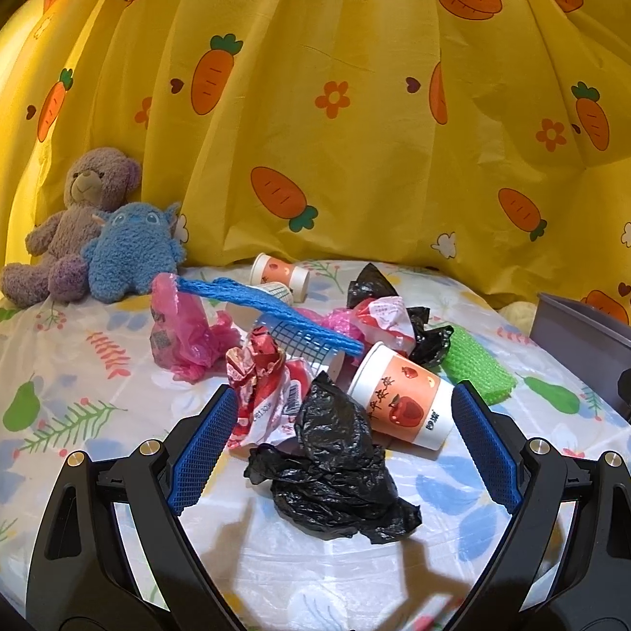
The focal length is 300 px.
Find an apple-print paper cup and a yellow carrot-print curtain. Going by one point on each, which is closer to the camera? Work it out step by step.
Apple-print paper cup: at (405, 403), depth ≈ 20.0 cm
Yellow carrot-print curtain: at (373, 145), depth ≈ 47.9 cm
Depths: 20.0 < 47.9
Closer to the camera: apple-print paper cup
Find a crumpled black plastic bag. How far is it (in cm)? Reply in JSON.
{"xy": [338, 466], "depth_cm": 14.6}
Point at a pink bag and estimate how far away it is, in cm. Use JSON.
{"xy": [178, 330], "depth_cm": 23.7}
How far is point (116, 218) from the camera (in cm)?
40.5
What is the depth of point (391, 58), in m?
0.378
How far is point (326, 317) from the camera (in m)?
0.307
